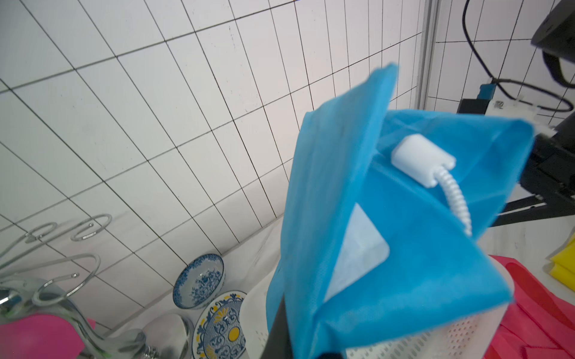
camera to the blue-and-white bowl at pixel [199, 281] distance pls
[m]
About 0.503 metres.

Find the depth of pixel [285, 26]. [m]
About 0.434 metres.

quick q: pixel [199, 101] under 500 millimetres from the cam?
Yes.

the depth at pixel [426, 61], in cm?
About 72.3 centimetres.

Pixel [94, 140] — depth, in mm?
About 339 millimetres.

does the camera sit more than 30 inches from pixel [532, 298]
No.

